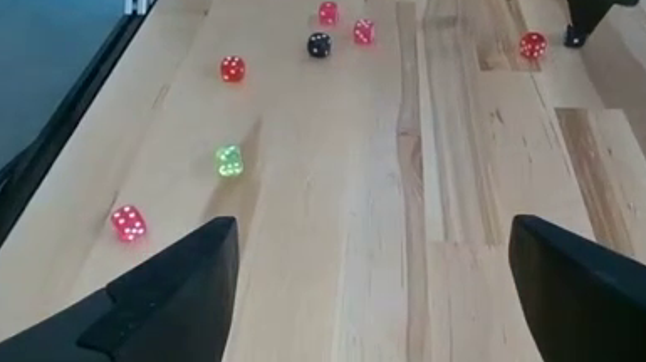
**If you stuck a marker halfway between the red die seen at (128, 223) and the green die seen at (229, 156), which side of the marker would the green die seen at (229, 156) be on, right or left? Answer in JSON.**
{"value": "right"}

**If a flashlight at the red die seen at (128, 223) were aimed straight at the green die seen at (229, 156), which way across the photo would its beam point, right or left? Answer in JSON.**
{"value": "right"}

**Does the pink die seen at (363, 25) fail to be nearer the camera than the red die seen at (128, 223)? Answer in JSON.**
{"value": "yes"}

